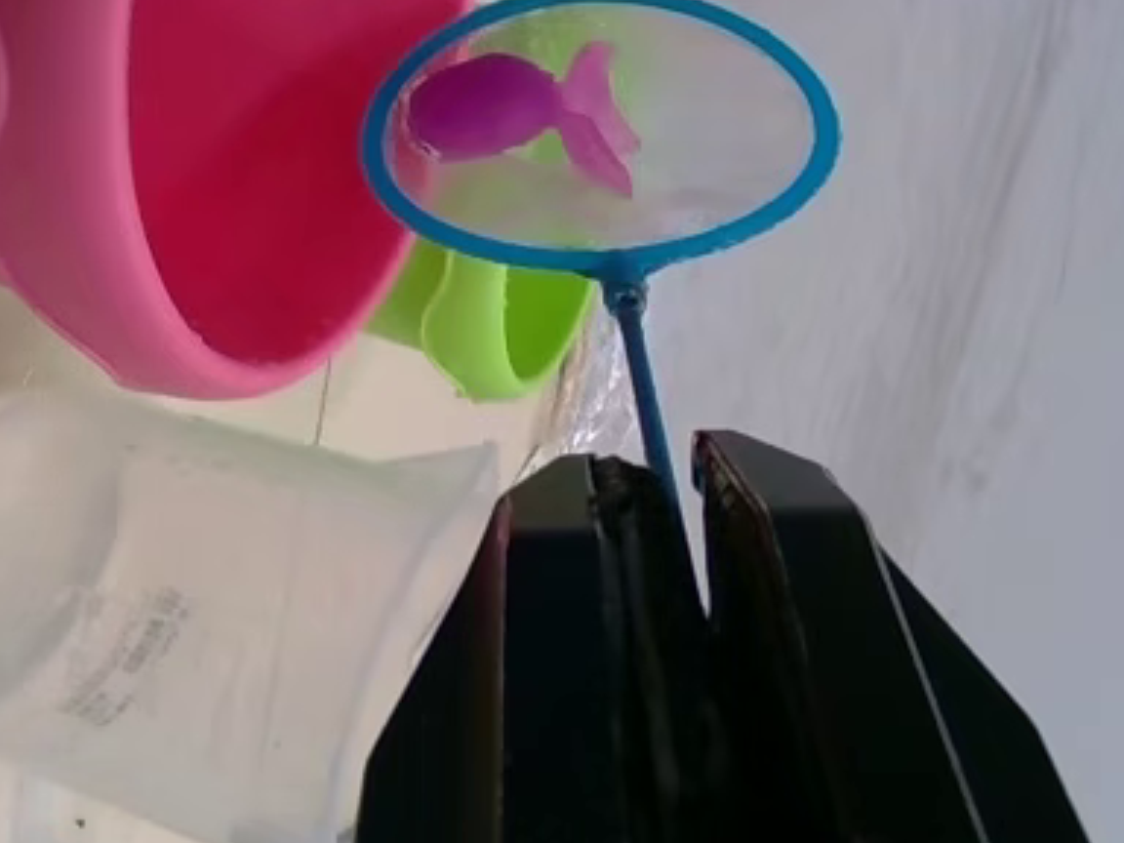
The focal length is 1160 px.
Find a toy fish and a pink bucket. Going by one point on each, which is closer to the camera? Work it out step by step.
Toy fish: pixel (490, 103), depth ≈ 18.9 cm
Pink bucket: pixel (54, 19), depth ≈ 13.2 cm
Compare the depths: 13.2 < 18.9
Closer: pink bucket
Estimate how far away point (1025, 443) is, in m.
0.756
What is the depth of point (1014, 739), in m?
0.063
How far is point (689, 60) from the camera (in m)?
0.198
